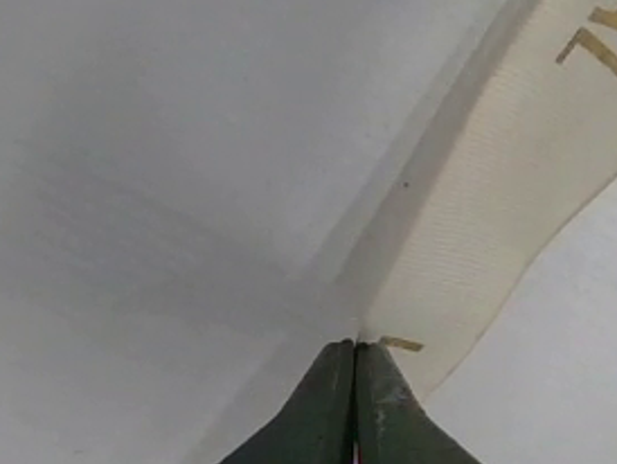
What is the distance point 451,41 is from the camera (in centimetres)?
13.0

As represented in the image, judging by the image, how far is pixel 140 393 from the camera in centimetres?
17.4

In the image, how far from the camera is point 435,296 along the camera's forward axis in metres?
0.153

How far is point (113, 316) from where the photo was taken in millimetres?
165

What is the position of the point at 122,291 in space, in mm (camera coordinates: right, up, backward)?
(-33, -11, -162)

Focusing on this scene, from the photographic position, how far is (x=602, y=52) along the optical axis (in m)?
0.126

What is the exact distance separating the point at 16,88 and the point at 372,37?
0.057 m

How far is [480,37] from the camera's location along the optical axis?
0.423ft

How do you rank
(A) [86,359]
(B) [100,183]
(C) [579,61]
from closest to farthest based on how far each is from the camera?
(C) [579,61]
(B) [100,183]
(A) [86,359]

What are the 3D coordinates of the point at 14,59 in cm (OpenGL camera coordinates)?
(-4.5, 2.7, -14.1)

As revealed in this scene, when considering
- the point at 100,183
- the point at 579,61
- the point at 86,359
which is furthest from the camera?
the point at 86,359

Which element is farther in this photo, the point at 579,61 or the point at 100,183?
the point at 100,183

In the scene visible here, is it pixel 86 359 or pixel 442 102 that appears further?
pixel 86 359

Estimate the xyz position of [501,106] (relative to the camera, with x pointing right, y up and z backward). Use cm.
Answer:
(2.9, 1.9, -13.4)

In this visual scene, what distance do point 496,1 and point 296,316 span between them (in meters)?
0.065

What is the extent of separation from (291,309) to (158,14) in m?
0.056

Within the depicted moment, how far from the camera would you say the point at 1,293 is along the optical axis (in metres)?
0.166

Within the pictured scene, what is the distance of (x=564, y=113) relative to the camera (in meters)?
0.132

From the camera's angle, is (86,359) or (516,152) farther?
(86,359)

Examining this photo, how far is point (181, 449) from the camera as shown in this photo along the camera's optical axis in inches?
7.11

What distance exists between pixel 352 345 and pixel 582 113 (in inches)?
1.99

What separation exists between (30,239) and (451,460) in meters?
0.096
